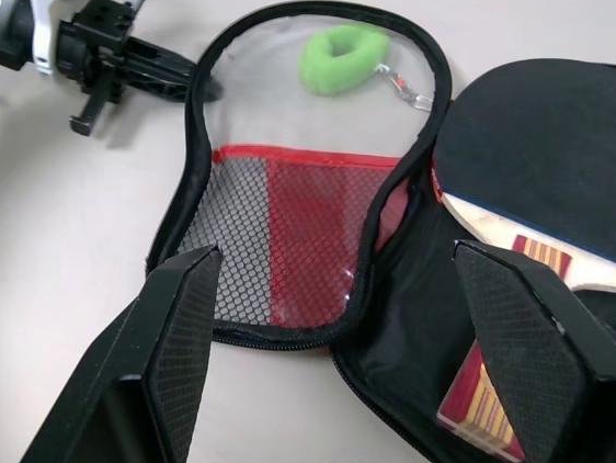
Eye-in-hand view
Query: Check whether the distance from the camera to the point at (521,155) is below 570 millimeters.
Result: Yes
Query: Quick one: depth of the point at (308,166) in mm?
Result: 272
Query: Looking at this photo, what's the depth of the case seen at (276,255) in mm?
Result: 241
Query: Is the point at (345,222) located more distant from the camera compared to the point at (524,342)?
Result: Yes
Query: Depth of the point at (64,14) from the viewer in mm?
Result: 274
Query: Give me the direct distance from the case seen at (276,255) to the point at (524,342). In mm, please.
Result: 172
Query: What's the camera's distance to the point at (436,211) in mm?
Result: 244
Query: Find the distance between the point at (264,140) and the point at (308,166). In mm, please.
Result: 47
